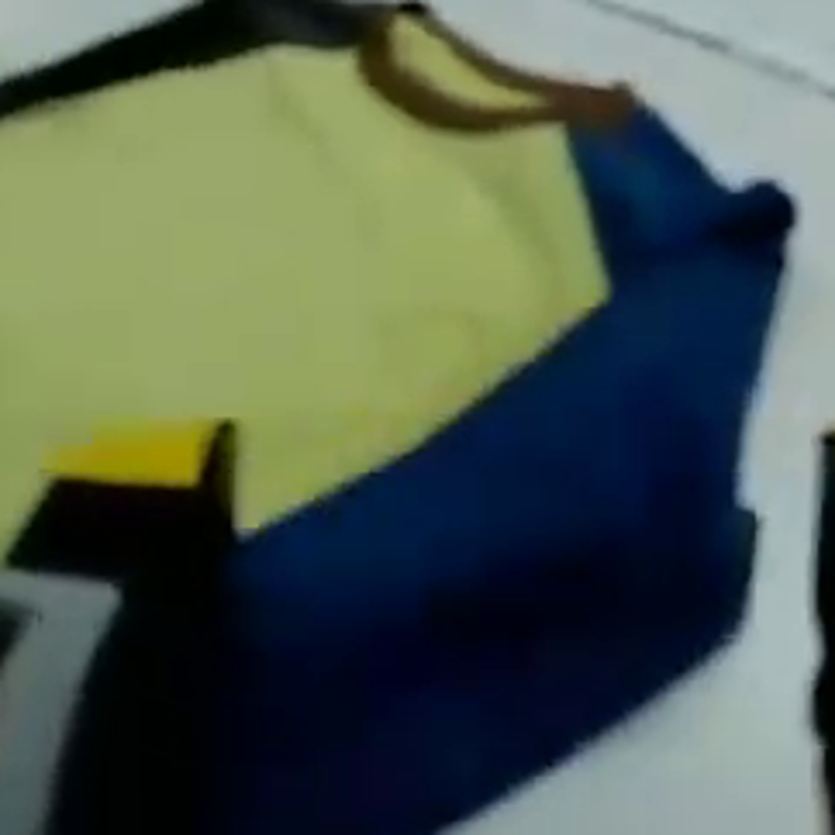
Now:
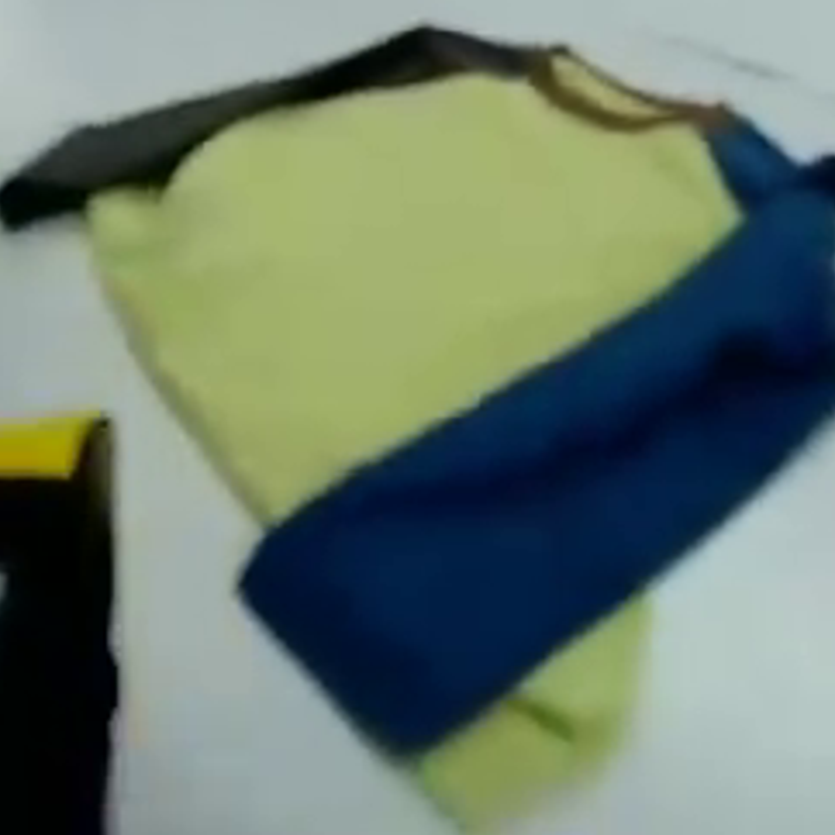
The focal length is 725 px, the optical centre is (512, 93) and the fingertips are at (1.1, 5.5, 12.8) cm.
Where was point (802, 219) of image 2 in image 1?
[712, 286]
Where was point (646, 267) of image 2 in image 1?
[467, 343]
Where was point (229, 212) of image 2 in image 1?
out of view
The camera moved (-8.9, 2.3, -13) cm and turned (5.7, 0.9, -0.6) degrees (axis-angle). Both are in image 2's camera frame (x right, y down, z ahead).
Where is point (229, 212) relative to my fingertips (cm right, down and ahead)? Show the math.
Same point in image 1: out of view, so can't triangulate
Depth ≈ 32.7 cm
Right of the camera ≈ -13.6 cm
Down from the camera ≈ 5.7 cm
From the fingertips = (right, down, depth) - fingertips = (-13.6, 5.7, 32.7) - (1.1, 5.5, 12.8) = (-14.7, 0.2, 19.9) cm
Would the fingertips close on that exact spot? no
